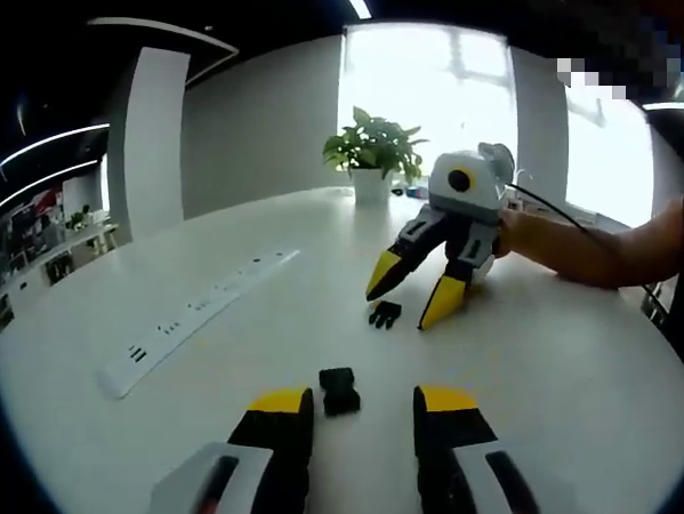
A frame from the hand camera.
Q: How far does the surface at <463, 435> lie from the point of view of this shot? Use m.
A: 0.057m.
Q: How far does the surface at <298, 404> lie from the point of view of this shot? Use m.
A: 0.084m.
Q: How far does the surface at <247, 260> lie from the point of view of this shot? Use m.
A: 0.315m.
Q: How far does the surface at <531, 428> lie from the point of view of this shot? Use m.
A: 0.074m.
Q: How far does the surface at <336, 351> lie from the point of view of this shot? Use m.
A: 0.153m.
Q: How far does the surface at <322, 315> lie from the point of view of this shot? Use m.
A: 0.193m.
